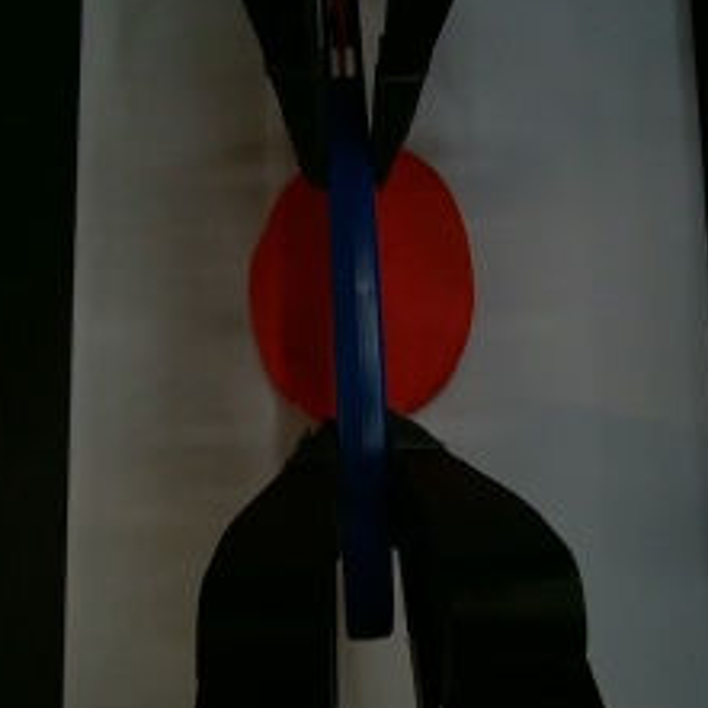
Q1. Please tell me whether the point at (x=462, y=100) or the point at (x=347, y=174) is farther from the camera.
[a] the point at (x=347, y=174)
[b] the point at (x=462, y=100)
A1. [b] the point at (x=462, y=100)

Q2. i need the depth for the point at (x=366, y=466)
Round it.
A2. 5 in

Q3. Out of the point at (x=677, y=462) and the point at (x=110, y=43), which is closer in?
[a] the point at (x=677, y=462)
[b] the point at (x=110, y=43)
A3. [a] the point at (x=677, y=462)

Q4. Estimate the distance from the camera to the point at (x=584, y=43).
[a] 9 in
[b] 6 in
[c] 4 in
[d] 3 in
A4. [a] 9 in

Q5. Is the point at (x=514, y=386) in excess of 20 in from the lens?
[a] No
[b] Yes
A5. [a] No

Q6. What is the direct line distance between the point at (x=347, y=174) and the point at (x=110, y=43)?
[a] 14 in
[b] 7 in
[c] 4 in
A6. [b] 7 in

